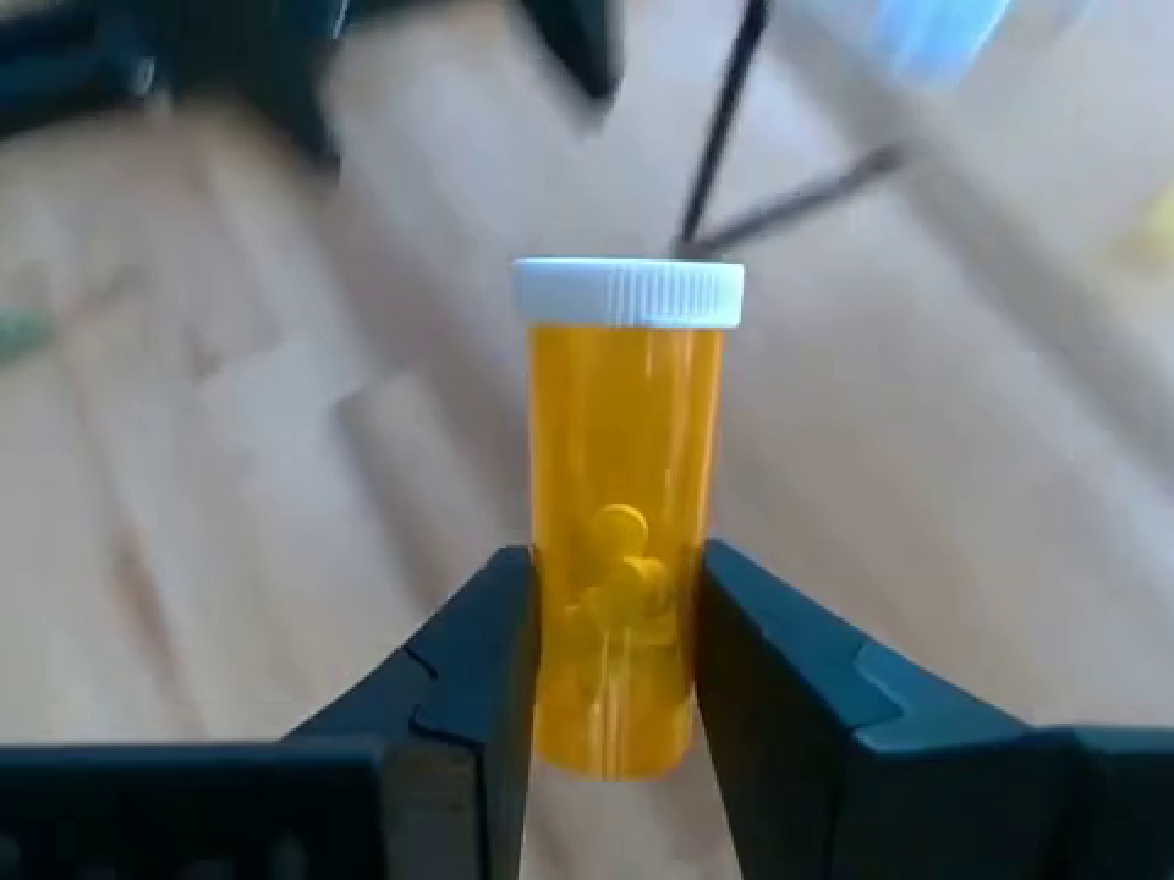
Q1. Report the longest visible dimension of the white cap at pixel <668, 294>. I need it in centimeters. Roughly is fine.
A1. 3 cm

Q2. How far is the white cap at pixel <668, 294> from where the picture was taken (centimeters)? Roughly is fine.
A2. 9 cm

